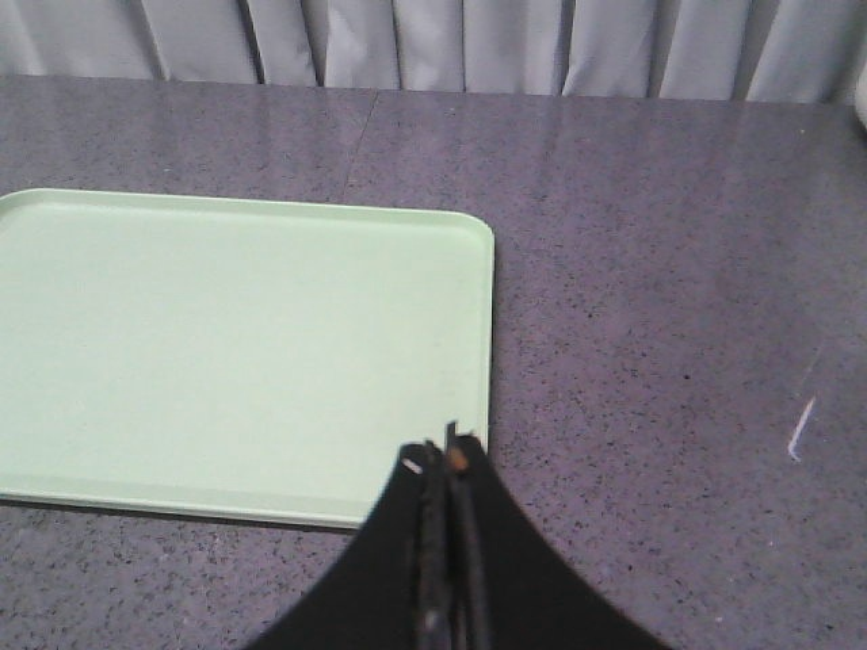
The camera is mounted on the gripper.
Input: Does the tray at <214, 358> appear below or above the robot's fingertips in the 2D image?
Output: above
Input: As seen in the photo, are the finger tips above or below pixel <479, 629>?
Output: above
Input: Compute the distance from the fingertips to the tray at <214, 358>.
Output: about 0.298 meters
